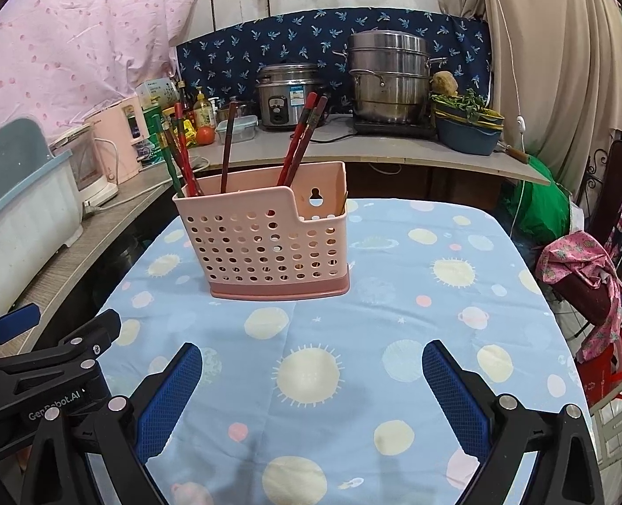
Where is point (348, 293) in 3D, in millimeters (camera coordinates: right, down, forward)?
(46, 51, 331)

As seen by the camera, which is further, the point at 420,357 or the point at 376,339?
the point at 376,339

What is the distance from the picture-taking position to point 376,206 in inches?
19.79

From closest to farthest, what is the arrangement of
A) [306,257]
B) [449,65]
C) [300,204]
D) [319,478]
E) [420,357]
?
[319,478]
[420,357]
[306,257]
[300,204]
[449,65]

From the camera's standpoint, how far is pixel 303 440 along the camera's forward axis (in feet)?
0.644

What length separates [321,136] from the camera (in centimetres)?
84.1

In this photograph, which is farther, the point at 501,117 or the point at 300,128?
the point at 501,117

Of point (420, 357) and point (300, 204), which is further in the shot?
point (300, 204)

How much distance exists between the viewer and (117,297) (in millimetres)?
366

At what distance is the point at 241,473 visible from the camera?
172mm

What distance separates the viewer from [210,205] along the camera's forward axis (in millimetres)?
263

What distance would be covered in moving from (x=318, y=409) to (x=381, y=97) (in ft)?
2.813

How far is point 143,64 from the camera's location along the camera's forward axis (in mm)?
804

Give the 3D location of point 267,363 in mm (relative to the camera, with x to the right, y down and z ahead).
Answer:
(-45, 114, 264)

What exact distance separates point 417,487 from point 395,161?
0.678 metres

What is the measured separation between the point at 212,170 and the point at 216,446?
74.4cm

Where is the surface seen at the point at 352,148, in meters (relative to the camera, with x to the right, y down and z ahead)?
(0.116, -0.292, 0.720)

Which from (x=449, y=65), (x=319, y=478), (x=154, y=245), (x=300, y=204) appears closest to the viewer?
(x=319, y=478)

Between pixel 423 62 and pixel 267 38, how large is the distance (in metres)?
0.699

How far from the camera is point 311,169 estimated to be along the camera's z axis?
0.299 m

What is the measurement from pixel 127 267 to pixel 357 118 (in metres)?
0.850

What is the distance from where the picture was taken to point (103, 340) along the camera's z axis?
10.9cm

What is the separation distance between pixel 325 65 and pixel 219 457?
1.308m
